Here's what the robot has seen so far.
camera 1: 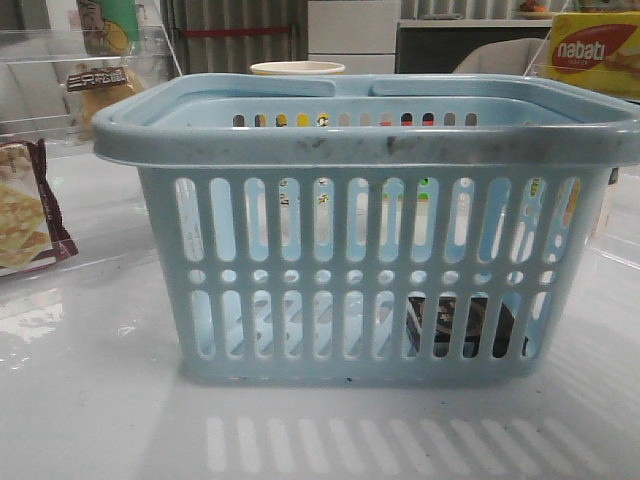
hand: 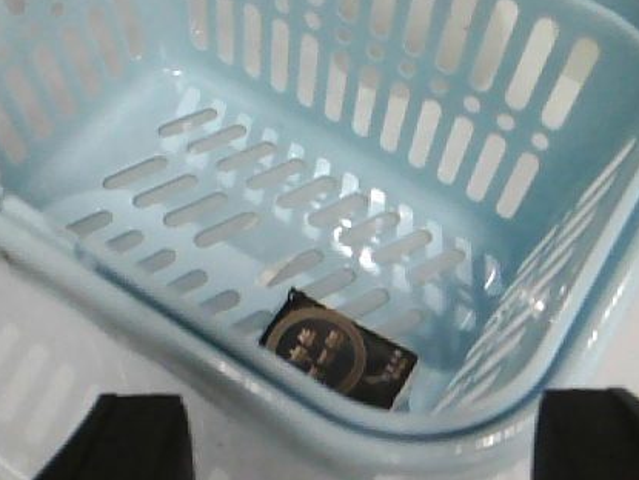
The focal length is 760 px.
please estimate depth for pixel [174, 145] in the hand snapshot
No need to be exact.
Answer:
0.46 m
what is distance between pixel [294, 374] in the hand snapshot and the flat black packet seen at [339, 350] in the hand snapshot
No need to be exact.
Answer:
0.17 m
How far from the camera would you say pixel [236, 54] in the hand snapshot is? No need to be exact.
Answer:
0.45 m
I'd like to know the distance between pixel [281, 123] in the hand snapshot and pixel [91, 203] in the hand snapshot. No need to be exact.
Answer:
0.12 m
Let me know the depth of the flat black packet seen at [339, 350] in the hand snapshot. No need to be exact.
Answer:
0.37 m
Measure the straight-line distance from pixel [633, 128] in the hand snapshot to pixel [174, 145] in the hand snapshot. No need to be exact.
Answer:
0.26 m
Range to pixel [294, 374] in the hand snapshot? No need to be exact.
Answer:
0.20 m
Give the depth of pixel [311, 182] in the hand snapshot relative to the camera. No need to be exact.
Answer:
0.45 m
